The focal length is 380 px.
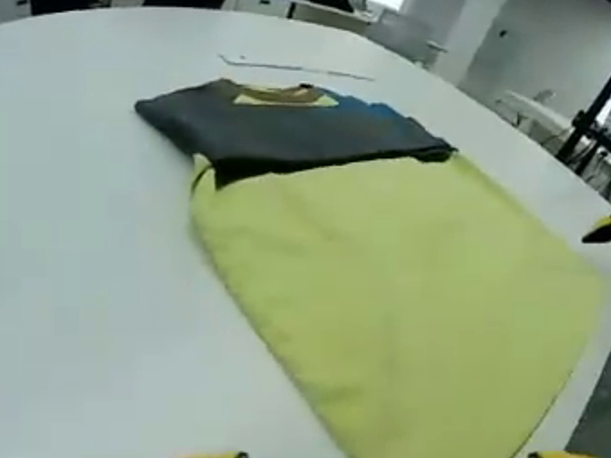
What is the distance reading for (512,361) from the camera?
7.76 inches

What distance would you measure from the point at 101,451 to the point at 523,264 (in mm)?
331

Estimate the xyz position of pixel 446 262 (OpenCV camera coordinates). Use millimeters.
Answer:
(99, 22, 257)

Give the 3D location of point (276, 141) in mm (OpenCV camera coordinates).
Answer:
(-25, -72, 308)

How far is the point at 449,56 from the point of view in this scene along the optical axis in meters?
4.00

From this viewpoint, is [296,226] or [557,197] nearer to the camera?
[296,226]

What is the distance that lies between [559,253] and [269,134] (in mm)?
317

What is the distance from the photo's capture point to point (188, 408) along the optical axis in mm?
133

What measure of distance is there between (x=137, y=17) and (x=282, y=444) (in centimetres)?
92.0

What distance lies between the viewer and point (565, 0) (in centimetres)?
346.9

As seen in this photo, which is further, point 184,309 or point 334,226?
point 334,226

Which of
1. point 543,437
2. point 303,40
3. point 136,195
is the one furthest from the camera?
point 303,40

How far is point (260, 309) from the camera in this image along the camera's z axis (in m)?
0.18

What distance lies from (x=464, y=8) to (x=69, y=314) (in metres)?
4.67

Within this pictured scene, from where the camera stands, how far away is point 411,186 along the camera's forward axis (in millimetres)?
334

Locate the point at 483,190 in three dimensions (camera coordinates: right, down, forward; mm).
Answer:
(195, -49, 389)

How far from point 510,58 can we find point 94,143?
5312mm

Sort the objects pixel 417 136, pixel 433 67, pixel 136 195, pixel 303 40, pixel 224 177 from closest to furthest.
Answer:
pixel 136 195
pixel 224 177
pixel 417 136
pixel 303 40
pixel 433 67

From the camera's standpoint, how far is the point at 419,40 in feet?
9.06

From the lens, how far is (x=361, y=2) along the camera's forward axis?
381.9 centimetres

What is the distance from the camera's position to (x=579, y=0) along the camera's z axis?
3327 mm

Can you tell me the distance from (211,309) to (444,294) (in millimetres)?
144

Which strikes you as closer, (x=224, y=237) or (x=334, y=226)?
(x=224, y=237)
